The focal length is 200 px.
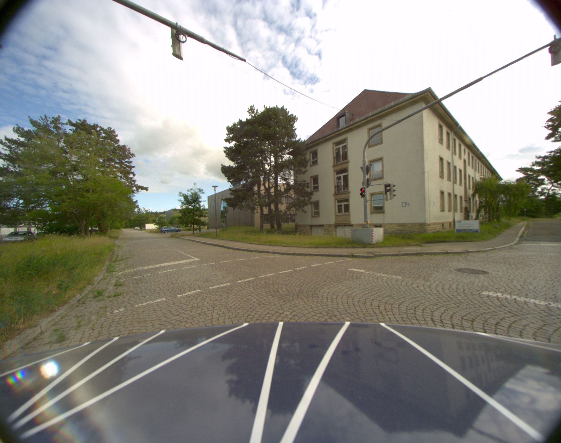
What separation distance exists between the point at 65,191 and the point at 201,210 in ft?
51.8

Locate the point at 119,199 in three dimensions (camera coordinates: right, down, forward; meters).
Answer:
(-23.04, -3.42, 28.01)

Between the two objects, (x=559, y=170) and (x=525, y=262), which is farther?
(x=559, y=170)

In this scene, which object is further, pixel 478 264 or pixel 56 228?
pixel 56 228

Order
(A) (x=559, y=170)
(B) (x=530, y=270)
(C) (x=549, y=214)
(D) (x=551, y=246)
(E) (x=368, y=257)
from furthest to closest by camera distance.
(C) (x=549, y=214) → (A) (x=559, y=170) → (D) (x=551, y=246) → (E) (x=368, y=257) → (B) (x=530, y=270)

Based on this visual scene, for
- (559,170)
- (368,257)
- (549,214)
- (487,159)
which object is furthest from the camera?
(549,214)

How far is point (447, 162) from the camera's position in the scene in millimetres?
21279

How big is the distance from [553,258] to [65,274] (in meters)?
16.0

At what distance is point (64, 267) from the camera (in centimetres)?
525

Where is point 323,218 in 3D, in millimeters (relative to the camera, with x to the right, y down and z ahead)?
(5532, -657, 25782)

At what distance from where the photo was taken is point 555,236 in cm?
1412

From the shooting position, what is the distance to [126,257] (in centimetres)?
1156

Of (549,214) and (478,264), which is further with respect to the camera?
(549,214)

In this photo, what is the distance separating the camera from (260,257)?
9983mm

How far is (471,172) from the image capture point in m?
30.0

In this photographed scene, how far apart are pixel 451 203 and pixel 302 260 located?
23142 millimetres

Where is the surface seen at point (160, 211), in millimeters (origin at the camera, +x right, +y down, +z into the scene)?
(-33940, -3312, 55079)

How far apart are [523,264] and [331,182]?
1921cm

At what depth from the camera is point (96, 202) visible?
23567 millimetres

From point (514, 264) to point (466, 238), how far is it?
7353 mm

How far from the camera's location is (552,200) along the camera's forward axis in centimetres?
5905

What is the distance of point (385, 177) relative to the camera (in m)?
19.5

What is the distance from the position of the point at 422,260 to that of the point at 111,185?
107ft
